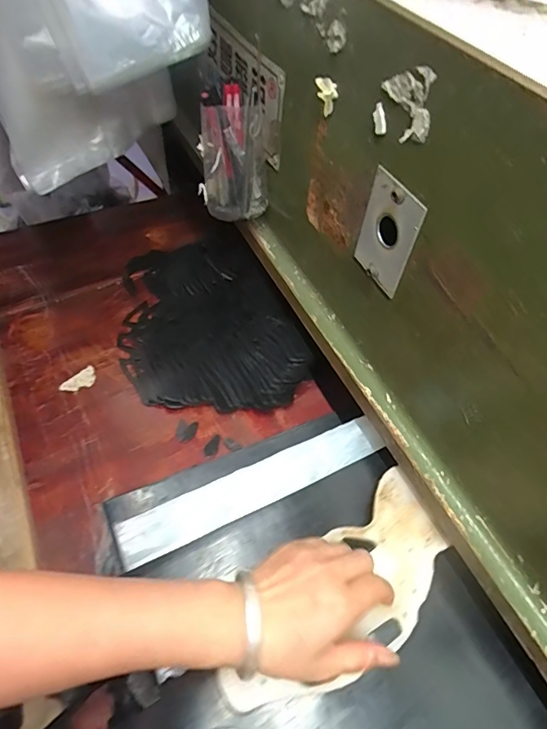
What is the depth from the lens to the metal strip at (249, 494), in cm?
45.3
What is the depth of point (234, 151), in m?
0.481
